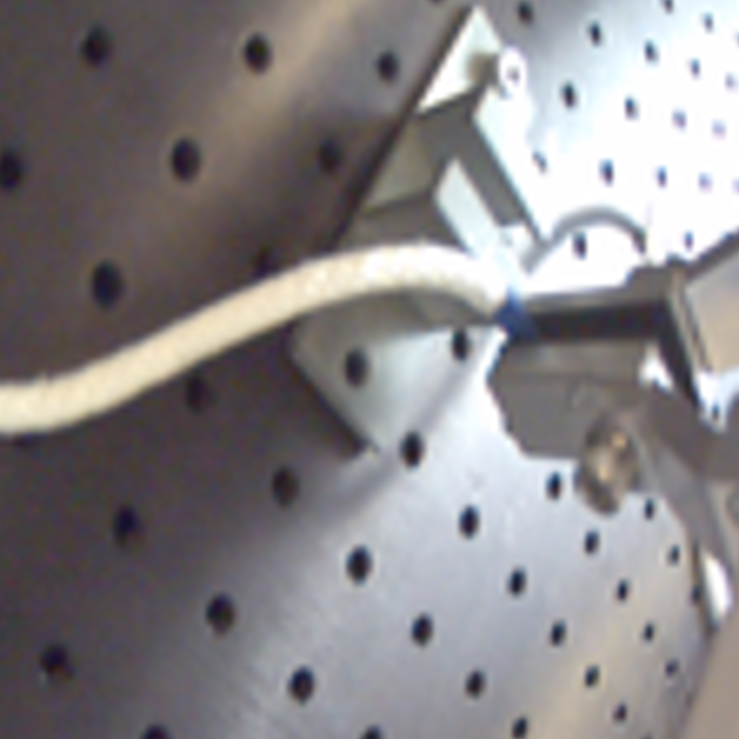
- Looking at this photo, is the surface at (123, 223) or the surface at (409, 422) farther from where the picture was taken? Return JSON.
- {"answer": "surface at (409, 422)"}
- In this picture, how far from the camera is the spot at (442, 223)? Report lengths in centimetres. No need to be exact. Return JSON.
- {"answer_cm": 13}
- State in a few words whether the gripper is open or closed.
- Unclear from this view
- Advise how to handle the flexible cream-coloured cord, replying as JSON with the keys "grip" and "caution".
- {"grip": "Hold it gently but firmly along its length", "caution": "Avoid yanking it or bending it sharply"}
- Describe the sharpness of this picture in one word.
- Blurry
- Report the depth value at the surface at (655, 76). Report lengths in centimetres. No need to be exact. Return JSON.
- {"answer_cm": 23}
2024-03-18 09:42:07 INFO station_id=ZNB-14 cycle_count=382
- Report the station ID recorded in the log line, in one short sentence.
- The station ID is ZNB-14.
- Which one's further back, the surface at (236, 489) or the surface at (29, 309)? Return JSON.
- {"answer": "surface at (236, 489)"}
